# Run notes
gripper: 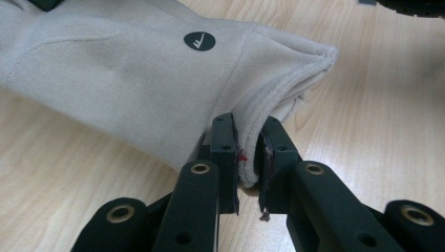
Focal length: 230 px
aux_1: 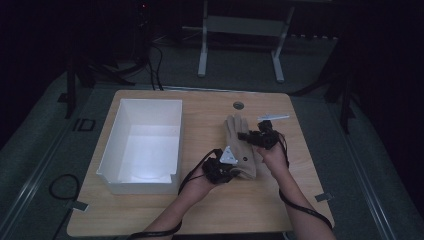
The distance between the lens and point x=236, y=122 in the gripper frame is 0.101 m.
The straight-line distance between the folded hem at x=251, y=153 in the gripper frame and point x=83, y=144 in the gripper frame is 0.146 m.
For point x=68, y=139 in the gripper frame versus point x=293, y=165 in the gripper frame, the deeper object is point x=68, y=139 in the gripper frame.
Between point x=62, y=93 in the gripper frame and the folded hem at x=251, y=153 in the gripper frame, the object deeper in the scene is point x=62, y=93 in the gripper frame.
